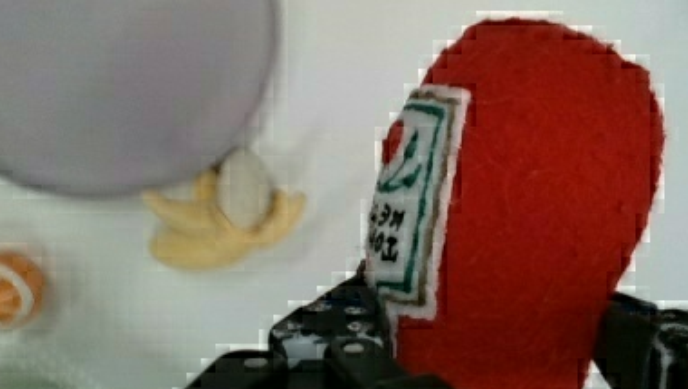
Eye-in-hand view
[request] Can you tell me whether the spot at (x=57, y=161) or the spot at (x=549, y=113) is closer to the camera?
[reply] the spot at (x=549, y=113)
[request] Between the spot at (x=544, y=142) and the spot at (x=60, y=62), what's the distance? Roughly is fine.
[reply] 399 mm
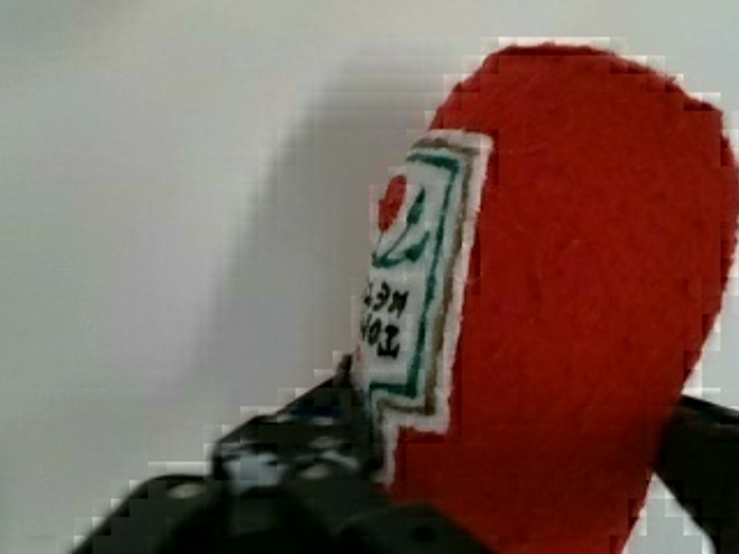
[request] Can you tell me whether the spot at (x=169, y=178) or the spot at (x=550, y=222) is closer to the camera?
[reply] the spot at (x=550, y=222)
[request] Between the spot at (x=620, y=370) and the spot at (x=467, y=273), what's the distance? Roughly is fine.
[reply] 36 mm
